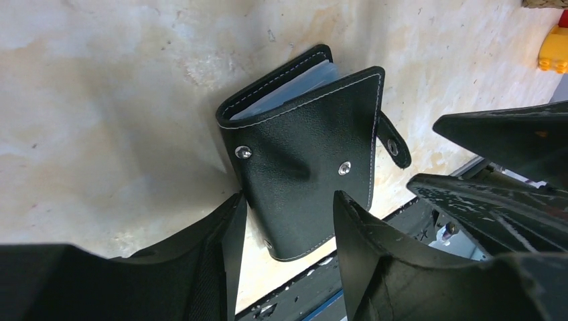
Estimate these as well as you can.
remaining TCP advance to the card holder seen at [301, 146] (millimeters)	12
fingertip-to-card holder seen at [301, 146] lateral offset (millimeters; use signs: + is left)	-6
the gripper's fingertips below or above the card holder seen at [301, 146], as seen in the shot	below
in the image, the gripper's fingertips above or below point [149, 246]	above
